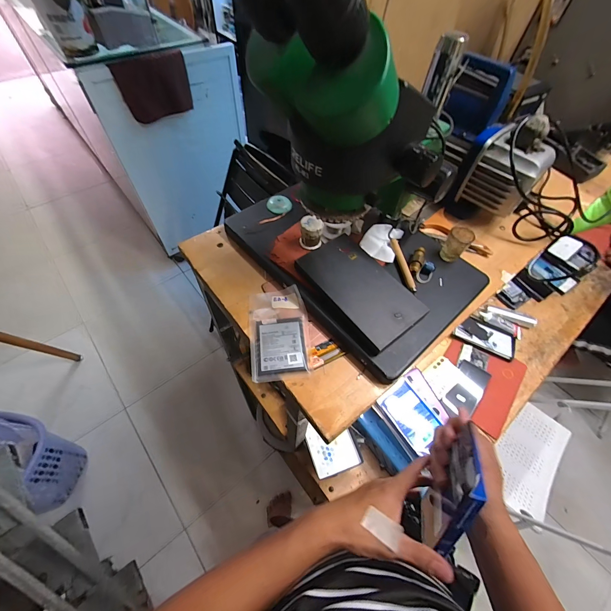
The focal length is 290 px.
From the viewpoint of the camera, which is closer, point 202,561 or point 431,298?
point 431,298

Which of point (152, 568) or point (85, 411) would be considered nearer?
point (152, 568)

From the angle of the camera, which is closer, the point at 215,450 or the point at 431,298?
the point at 431,298

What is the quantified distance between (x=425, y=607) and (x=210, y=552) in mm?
1132

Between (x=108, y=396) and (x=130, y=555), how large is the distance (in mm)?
650

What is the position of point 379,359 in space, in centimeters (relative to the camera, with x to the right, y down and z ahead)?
(9.5, 7.0, 37.3)

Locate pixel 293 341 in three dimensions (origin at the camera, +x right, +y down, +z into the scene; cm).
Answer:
(-1.6, 4.9, 39.7)

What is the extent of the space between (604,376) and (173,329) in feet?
6.659

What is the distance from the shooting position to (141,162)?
126.2cm

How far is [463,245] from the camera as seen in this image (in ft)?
1.441

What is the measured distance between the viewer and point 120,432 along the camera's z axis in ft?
4.277

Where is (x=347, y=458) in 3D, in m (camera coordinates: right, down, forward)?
(0.090, 0.328, 0.624)

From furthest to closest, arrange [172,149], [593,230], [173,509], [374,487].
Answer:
[172,149], [173,509], [593,230], [374,487]

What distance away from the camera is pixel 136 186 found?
131.7 centimetres

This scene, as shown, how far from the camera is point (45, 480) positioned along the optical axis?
3.330 feet

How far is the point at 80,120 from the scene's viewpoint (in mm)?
1733

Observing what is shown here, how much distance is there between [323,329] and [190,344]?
134.8 cm

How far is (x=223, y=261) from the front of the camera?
478 mm

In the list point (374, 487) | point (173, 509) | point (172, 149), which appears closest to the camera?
point (374, 487)

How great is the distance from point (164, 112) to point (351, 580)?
148.5cm

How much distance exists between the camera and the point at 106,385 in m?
1.419

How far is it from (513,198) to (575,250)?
0.688 meters

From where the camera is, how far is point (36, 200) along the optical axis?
6.587 feet
